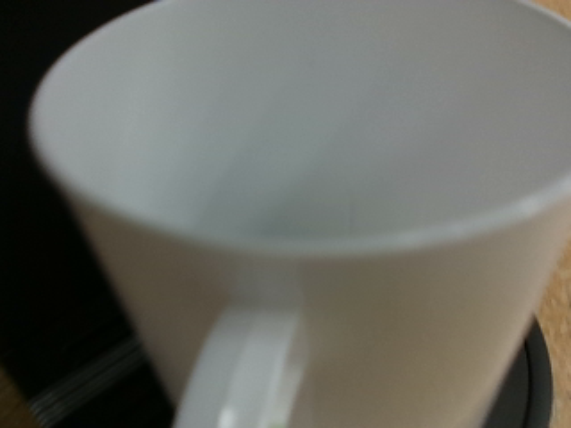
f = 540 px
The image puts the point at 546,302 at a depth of 7.0 in.
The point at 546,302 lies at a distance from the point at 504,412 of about 2.7 in.
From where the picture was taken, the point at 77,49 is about 3.0 in away.
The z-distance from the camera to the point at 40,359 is 5.3 in.
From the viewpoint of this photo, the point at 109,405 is 5.0 in away.
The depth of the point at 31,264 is 5.2 in.
